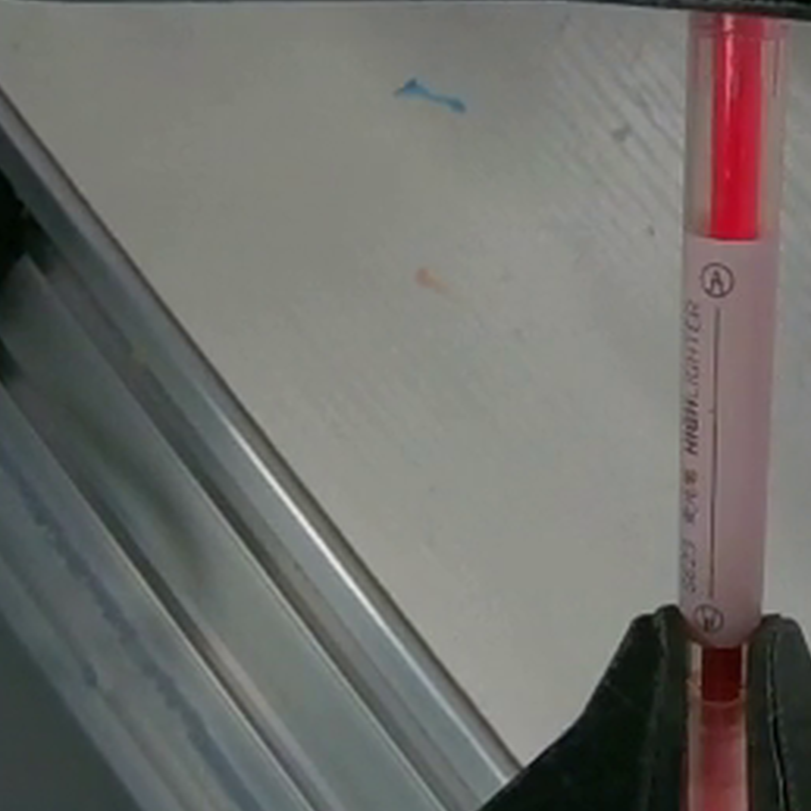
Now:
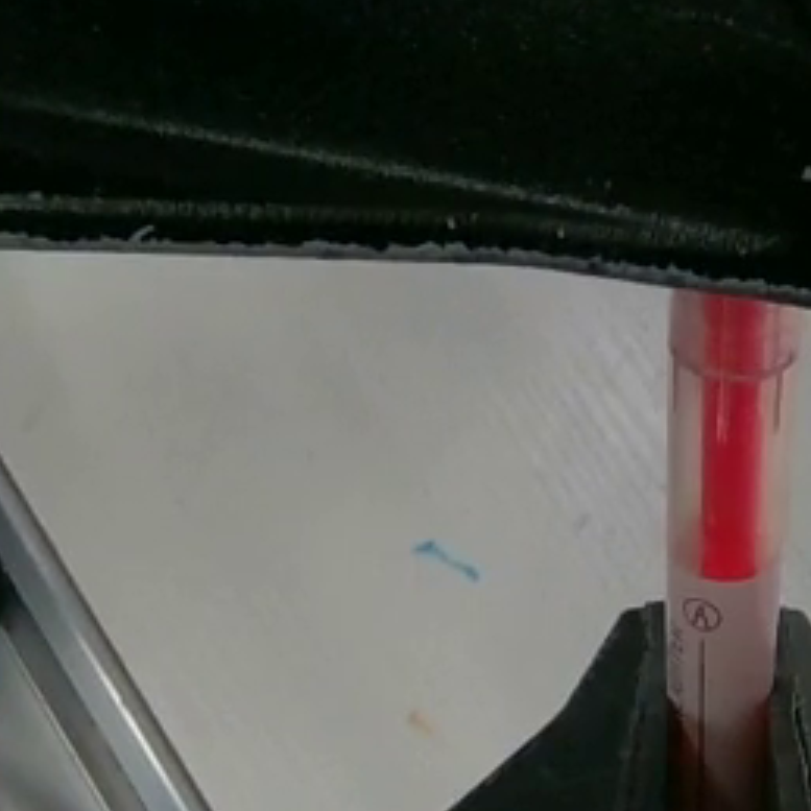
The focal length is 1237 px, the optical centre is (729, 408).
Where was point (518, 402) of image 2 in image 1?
out of view
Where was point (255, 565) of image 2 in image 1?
[249, 145]
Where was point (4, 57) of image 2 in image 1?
moved
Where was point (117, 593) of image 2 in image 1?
[129, 204]
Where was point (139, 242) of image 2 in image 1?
moved
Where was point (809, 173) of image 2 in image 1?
moved
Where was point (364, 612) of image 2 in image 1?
[360, 172]
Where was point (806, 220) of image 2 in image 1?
moved
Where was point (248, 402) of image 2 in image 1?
out of view
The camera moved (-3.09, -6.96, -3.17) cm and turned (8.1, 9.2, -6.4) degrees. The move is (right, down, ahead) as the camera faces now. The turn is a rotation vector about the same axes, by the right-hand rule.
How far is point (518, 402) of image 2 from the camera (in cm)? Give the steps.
In image 1: out of view, so can't triangulate
Depth ≈ 27.0 cm
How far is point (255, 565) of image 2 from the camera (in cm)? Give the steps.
In image 1: (249, 145)
Lens distortion: small
Without the rotation = (249, 145) rotated by (-8.1, -9.2, 6.4) degrees = (44, 245)
Parallax in y = 245 - 565 = -320 px
Pixels from centre = 245 - 408 = -163 px
Depth = (focal length * move down - pixels from centre * move ahead) / parallax = (1237 * (-6.96) - (-163) * (-3.17)) / (-320) = (-8609.52 - 516.71) / (-320) = -9126.23 / (-320) = 28.5 cm
